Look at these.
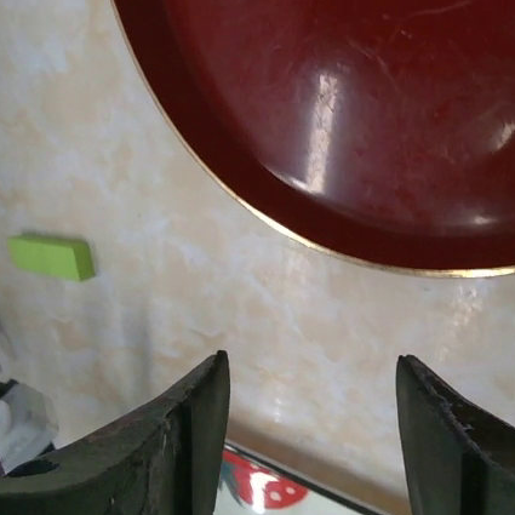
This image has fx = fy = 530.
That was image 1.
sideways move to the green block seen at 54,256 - Left by 7.3 inches
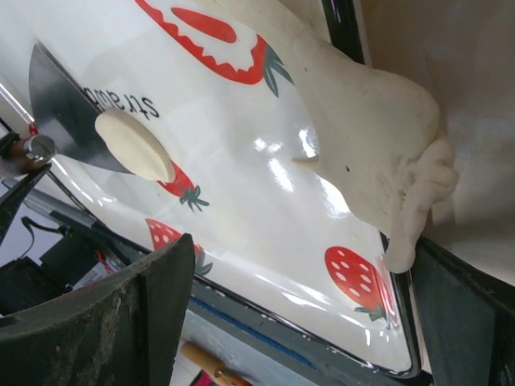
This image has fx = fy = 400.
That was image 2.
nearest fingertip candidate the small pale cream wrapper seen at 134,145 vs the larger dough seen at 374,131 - The larger dough
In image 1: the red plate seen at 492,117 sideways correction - Right by 2.7 inches
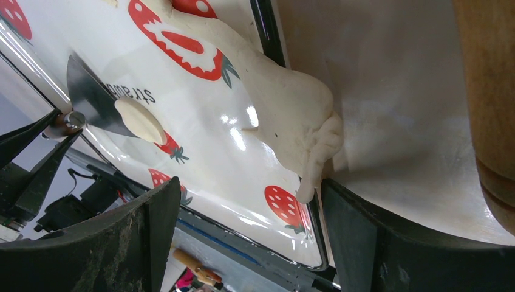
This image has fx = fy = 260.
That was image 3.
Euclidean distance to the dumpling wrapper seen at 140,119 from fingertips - 5.0 inches
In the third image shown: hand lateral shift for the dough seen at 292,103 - Right by 0.6 inches
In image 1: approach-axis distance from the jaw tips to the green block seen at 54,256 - 6.7 inches
